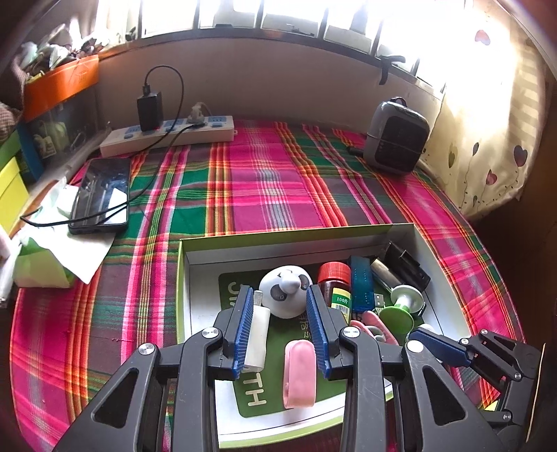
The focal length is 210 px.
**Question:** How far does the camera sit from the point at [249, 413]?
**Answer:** 106 millimetres

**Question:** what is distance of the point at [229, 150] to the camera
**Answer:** 313 millimetres

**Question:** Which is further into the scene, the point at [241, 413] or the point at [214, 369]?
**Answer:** the point at [241, 413]

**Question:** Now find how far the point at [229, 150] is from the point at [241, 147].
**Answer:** 21 millimetres

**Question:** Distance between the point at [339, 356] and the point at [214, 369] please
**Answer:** 46 millimetres

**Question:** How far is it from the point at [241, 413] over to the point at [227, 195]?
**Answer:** 218 millimetres

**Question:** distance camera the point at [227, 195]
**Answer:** 241 millimetres

